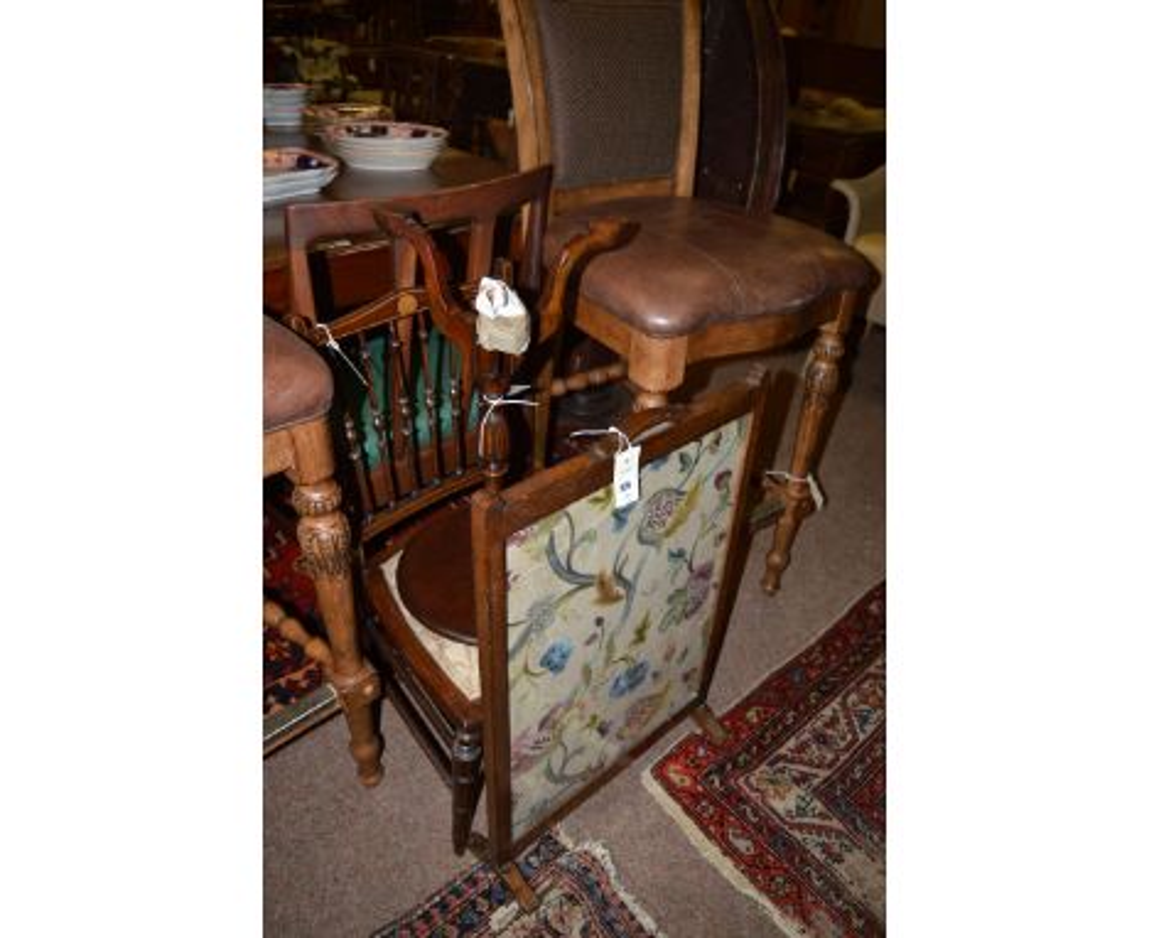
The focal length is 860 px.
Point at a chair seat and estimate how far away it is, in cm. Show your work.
Location: (708, 263)
Edges: (546, 256), (870, 271)
Apparent size = √((870 - 546)² + (271 - 256)²) = 324 px
True size ≈ 54.1 cm
Distance from the camera = focal length × true size / apparent size = 860 × 54.1 / 324 = 143.6 cm
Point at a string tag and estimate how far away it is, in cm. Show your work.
Location: (622, 467)
Edges: (607, 428), (634, 502)
Apparent size = √((634 - 607)² + (502 - 428)²) = 79 px
True size ≈ 9.1 cm
Distance from the camera = focal length × true size / apparent size = 860 × 9.1 / 79 = 99.1 cm
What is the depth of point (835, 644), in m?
1.885
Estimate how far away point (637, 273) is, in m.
1.381
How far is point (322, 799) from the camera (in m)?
1.494
